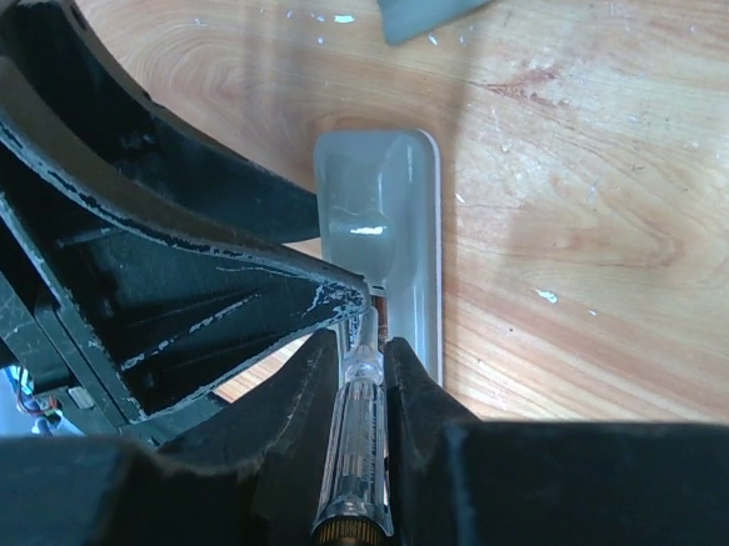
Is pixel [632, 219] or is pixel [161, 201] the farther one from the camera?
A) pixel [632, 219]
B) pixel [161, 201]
A
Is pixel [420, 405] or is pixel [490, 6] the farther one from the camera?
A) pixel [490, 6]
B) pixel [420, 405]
A
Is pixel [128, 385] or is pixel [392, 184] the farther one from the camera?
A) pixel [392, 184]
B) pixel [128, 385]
A
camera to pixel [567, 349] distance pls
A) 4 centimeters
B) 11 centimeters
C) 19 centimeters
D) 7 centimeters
C
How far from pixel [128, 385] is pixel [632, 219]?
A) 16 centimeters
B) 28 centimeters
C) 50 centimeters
A
